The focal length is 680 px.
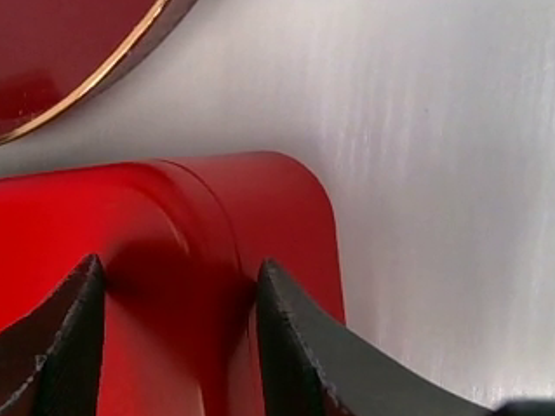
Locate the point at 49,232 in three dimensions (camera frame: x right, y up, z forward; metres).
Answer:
(-0.054, -0.006, 0.157)

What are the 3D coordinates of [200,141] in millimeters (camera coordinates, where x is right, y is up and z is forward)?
(-24, 20, 209)

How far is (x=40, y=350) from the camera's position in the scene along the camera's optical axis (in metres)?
0.092

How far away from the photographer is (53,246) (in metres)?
0.157

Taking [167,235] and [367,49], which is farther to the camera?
[367,49]

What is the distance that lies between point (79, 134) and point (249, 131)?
6.9 cm

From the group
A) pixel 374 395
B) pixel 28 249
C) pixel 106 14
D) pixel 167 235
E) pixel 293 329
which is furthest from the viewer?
pixel 106 14

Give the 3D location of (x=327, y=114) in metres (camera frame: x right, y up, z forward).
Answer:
(0.013, 0.026, 0.188)

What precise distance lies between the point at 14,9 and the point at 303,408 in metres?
0.201

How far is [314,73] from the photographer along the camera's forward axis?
0.189 meters

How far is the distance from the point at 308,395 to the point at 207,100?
13.4 centimetres

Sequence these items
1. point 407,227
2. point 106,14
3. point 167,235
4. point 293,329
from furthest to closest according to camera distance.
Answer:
point 106,14 → point 407,227 → point 167,235 → point 293,329

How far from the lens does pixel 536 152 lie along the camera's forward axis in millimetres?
165

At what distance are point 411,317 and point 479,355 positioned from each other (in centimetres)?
1.9

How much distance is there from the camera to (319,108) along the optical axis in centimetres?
18.9

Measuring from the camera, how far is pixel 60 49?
0.742ft

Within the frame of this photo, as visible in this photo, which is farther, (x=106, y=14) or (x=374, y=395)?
(x=106, y=14)

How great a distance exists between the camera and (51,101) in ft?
0.754

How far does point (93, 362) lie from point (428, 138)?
0.101 meters

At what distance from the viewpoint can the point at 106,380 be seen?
0.501 ft

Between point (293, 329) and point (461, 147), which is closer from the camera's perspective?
point (293, 329)

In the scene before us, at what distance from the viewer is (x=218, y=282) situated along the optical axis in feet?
0.462

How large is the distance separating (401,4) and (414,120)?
3.0cm
